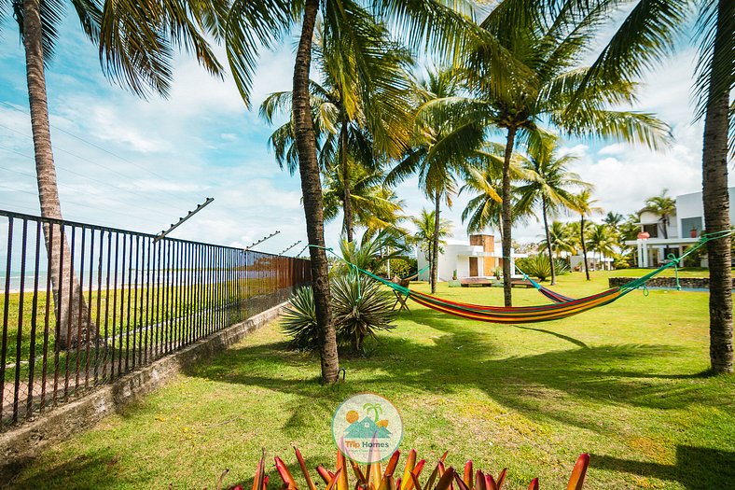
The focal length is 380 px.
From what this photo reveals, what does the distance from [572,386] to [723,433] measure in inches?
52.7

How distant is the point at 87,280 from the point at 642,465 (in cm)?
515

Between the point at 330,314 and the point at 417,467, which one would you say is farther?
the point at 330,314

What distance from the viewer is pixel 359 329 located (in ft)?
18.3

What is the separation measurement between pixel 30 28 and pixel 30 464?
5609 millimetres

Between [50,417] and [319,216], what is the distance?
2899 millimetres

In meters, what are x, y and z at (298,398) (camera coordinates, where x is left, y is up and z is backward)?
(0.71, -1.56, -3.85)

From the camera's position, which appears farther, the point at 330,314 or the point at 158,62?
the point at 158,62

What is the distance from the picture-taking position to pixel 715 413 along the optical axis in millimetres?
3287

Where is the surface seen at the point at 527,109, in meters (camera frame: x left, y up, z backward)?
(-3.89, 3.29, -9.16)

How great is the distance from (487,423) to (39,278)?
12.3 feet

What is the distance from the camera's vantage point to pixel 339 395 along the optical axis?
3902 millimetres

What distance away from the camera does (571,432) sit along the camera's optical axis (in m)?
3.03

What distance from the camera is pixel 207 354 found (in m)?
5.33

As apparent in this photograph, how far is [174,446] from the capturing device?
9.25ft

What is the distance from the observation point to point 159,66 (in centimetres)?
625

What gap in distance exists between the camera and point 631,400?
12.1 ft

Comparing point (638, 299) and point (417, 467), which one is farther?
point (638, 299)

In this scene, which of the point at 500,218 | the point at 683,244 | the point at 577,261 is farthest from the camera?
the point at 577,261

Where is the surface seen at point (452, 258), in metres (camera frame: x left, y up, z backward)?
(-7.28, -1.11, -32.19)

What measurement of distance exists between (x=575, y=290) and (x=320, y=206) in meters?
16.7

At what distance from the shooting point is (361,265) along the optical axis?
303 inches

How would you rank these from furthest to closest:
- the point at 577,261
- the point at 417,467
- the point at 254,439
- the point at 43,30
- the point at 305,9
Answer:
1. the point at 577,261
2. the point at 43,30
3. the point at 305,9
4. the point at 254,439
5. the point at 417,467
